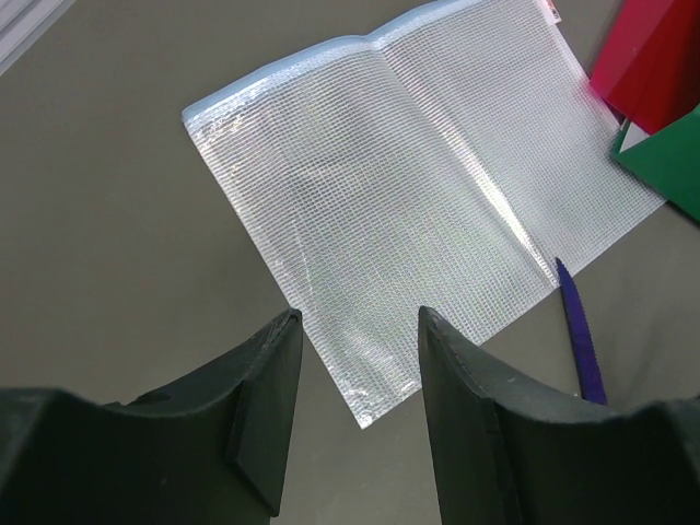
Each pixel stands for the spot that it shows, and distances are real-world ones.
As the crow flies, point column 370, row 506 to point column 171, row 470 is twenty-five centimetres.
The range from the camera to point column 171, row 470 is six centimetres.
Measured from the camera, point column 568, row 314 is thirty-two centimetres away.
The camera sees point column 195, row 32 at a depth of thirty centimetres.
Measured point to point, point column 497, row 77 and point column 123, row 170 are twenty-nine centimetres apart.
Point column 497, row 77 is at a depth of thirty-five centimetres.
